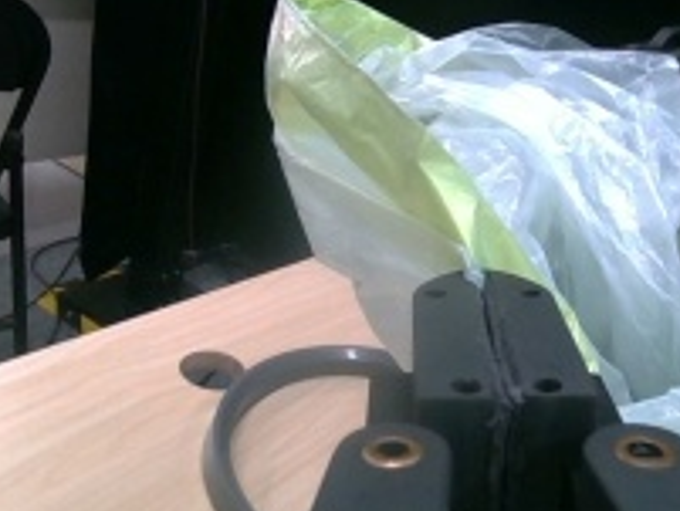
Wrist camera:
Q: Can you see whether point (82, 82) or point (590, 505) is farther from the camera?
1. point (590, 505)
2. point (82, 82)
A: 2. point (82, 82)
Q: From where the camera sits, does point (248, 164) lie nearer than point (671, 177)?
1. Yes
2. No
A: 2. No
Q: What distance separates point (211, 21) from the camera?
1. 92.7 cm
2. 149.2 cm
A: 2. 149.2 cm
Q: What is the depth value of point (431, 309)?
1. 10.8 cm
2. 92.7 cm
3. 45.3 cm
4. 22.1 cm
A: 1. 10.8 cm
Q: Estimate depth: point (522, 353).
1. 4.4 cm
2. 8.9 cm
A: 2. 8.9 cm
